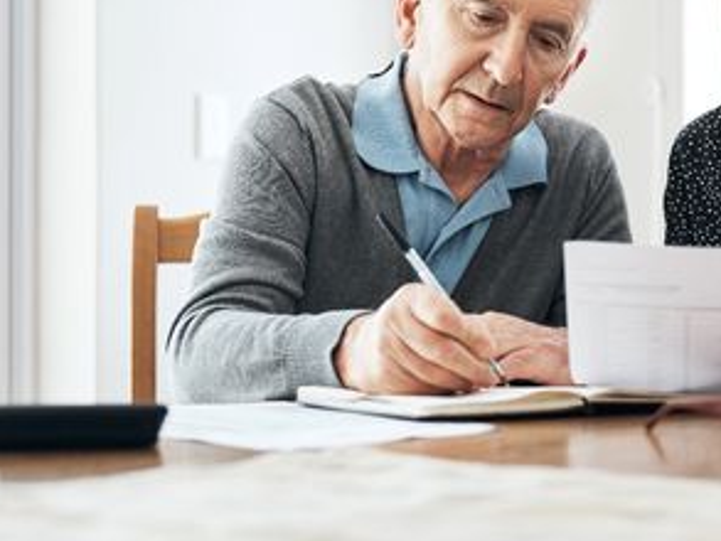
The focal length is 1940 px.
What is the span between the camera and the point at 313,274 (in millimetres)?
1847

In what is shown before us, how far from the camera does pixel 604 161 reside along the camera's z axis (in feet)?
6.53

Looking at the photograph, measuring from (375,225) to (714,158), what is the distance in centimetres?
37

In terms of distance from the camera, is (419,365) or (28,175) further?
(28,175)

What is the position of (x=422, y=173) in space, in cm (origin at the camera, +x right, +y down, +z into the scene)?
(6, -9, 187)

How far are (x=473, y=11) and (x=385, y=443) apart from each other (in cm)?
76

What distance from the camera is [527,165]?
193 cm

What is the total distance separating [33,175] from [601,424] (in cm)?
220

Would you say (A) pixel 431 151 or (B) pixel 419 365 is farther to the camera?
(A) pixel 431 151

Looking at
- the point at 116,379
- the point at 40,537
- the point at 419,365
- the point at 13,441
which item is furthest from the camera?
the point at 116,379

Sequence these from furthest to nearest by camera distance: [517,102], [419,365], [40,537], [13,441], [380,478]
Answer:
[517,102]
[419,365]
[13,441]
[380,478]
[40,537]

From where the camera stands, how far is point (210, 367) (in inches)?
65.2

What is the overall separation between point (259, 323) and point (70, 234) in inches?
70.0

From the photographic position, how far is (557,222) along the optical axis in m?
1.92

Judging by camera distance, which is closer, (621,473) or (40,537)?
(40,537)

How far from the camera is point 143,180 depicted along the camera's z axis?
340cm

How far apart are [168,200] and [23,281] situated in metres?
0.29

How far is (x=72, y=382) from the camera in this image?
334 centimetres

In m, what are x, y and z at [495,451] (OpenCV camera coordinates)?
(0.08, 0.10, 1.12)

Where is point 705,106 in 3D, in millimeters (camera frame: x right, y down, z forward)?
(685, -325, 3824)

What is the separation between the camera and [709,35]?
3809mm

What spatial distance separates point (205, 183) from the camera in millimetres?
3526

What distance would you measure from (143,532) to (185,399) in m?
0.96
